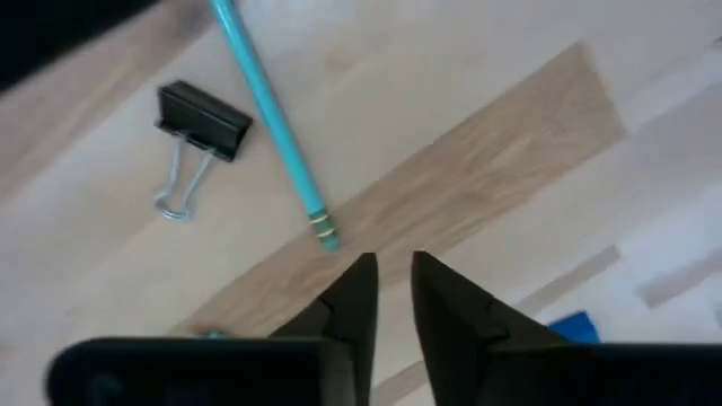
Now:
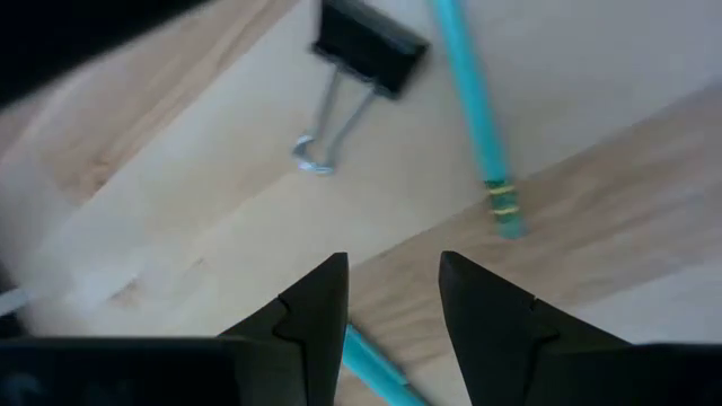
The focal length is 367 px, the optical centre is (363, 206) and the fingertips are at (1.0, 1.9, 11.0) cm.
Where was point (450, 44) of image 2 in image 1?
[266, 116]
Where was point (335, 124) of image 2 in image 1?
[187, 182]
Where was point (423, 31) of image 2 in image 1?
[246, 109]
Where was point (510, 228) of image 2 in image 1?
[331, 244]
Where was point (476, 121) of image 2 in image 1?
[294, 173]
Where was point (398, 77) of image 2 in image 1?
[232, 145]
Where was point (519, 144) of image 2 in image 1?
[327, 186]
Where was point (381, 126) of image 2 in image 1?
[224, 183]
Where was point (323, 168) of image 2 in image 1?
[181, 216]
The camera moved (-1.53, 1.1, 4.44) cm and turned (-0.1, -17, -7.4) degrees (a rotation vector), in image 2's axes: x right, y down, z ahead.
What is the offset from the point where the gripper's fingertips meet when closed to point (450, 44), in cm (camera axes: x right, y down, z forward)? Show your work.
Match in image 1: (266, 116)
Lens distortion: small
Corrected for the turn = (266, 116) rotated by (0.1, 17, 7.4) degrees = (389, 113)
Shift in y = 113 - 44 = 69 px
Pixels from centre = 113 - 206 = -93 px
Depth = (focal length * move down - pixels from centre * move ahead) / shift = (367 * 1.1 - (-93) * 4.44) / 69 = (403.7 - (-412.92)) / 69 = 816.62 / 69 = 11.8 cm
Right of the camera = (x - centre x) * depth / focal length = (450 - 363) * 11.8 / 367 = 2.8 cm
Down from the camera = (y - centre y) * depth / focal length = (44 - 206) * 11.8 / 367 = -5.2 cm
From the fingertips = (right, down, depth) - fingertips = (2.8, -5.2, 11.8) - (1.0, 1.9, 11.0) = (1.8, -7.1, 0.8) cm
Would the fingertips close on that exact spot? no
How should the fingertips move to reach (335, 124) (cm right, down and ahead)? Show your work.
Match in image 1: (187, 182)
Lens distortion: small
Corrected for the turn = (187, 182) rotated by (0.1, 17, 7.4) degrees = (311, 170)
Shift in y = 170 - 124 = 46 px
Pixels from centre = 170 - 206 = -36 px
Depth = (focal length * move down - pixels from centre * move ahead) / shift = (367 * 1.1 - (-36) * 4.44) / 46 = (403.7 - (-159.84)) / 46 = 563.54 / 46 = 12.3 cm
Right of the camera = (x - centre x) * depth / focal length = (335 - 363) * 12.3 / 367 = -0.9 cm
Down from the camera = (y - centre y) * depth / focal length = (124 - 206) * 12.3 / 367 = -2.7 cm
From the fingertips = (right, down, depth) - fingertips = (-0.9, -2.7, 12.3) - (1.0, 1.9, 11.0) = (-1.9, -4.6, 1.3) cm
Would the fingertips close on that exact spot? no
